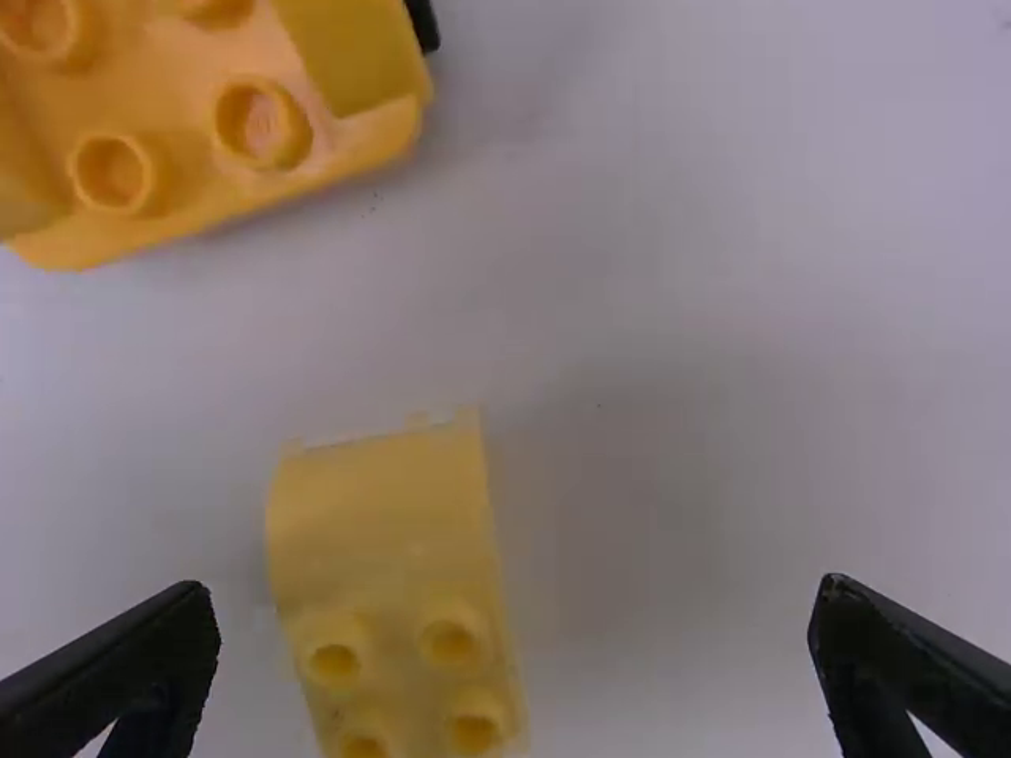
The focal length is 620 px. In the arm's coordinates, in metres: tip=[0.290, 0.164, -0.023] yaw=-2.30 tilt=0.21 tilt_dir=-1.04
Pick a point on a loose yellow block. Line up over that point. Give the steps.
Loose yellow block: at (387, 545)
Where the gripper would land: (511, 613)
Gap right in the picture ≈ -0.017 m
Gap up in the picture ≈ 0.016 m
Picture right, in the arm's axes = (cos(yaw), sin(yaw)) = (cos(-2.30), sin(-2.30)) = (-0.666, -0.746)
Picture up, in the arm's axes = (-sin(yaw), cos(yaw)) = (0.746, -0.666)
Move = gap right × picture right + gap up × picture up = -0.017 × (-0.666, -0.746) + 0.016 × (0.746, -0.666) = (0.023, 0.002) m
Target = tip + move = (0.290, 0.164) + (0.023, 0.002) = (0.313, 0.166) m
Distance to move = √(0.023² + 0.002²) = 0.023 m
Lined up before the move (within 0.02 m)? 0.023 ≥ 0.02, so no
